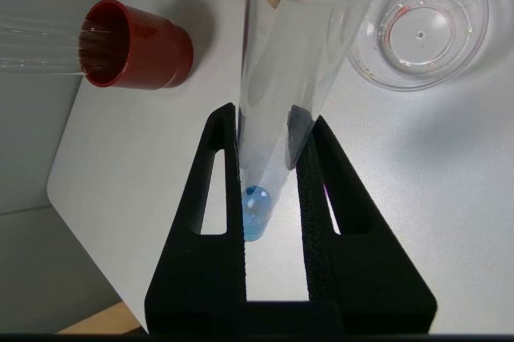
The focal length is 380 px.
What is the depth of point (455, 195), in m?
0.271
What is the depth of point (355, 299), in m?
0.068
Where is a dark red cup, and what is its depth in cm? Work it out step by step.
Pixel: (147, 52)
Endpoints: (80, 42), (192, 47)
Size in the image = √((192 - 80)² + (47 - 42)²) = 112 px
Physical size ≈ 11.1 cm
Distance from the camera = focal length × physical size / size in the image = 380 × 11.1 / 112 = 37.7 cm
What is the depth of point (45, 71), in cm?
48.7
